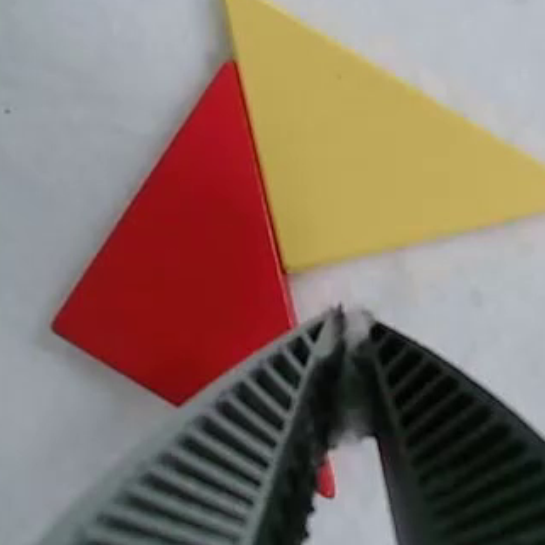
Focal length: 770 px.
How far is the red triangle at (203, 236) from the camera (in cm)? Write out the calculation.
Real span ~ 3.7 cm
Opposite edges: (138, 193), (287, 293)
Span in the image = sqrt((287 - 138)**2 + (293 - 193)**2) = 179 px
Distance from the camera = focal length * real span / span in the image = 770 * 3.7 / 179 = 15.9 cm
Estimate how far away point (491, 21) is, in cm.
16.2
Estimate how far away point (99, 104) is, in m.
0.163
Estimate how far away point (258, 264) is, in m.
0.159
